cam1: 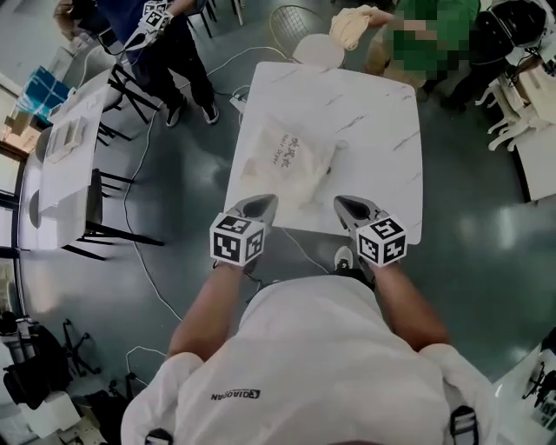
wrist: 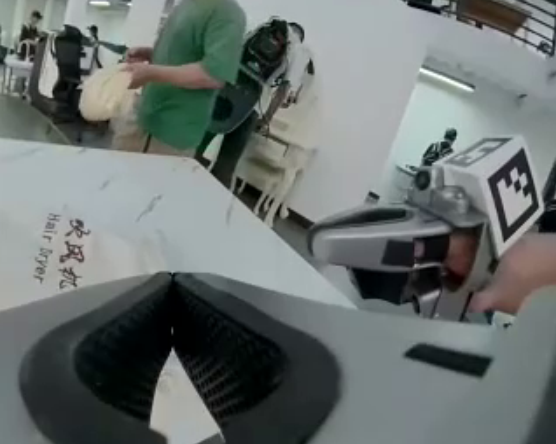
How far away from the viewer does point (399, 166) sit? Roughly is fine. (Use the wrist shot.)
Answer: 4.5 m
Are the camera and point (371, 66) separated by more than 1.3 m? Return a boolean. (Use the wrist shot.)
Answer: true
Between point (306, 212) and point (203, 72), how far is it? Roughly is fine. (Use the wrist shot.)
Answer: 2.1 m
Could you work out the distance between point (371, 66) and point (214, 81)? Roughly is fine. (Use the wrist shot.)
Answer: 1.9 m
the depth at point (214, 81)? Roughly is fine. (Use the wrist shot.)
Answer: 0.8 m
